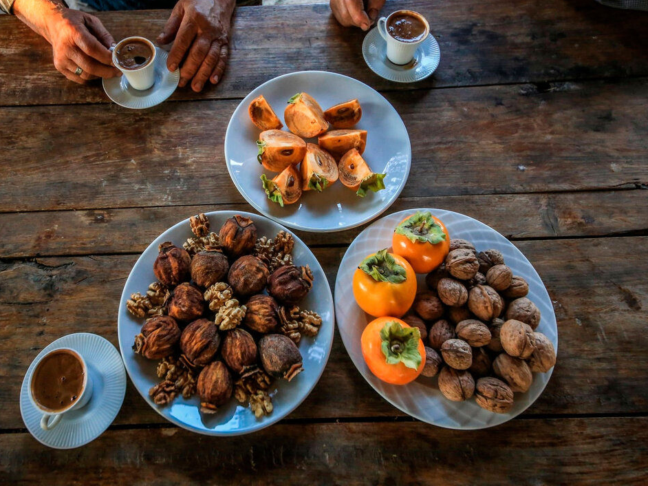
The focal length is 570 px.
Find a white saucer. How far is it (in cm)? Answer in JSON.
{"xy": [98, 401], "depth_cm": 57.4}
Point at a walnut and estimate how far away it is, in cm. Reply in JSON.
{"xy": [214, 387], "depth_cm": 54.8}
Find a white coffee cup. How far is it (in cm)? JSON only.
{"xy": [77, 403], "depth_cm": 54.2}
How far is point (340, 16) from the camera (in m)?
0.83
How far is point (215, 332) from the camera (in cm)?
57.4
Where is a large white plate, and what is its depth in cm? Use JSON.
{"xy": [426, 387], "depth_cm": 57.9}
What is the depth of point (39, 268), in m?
0.67
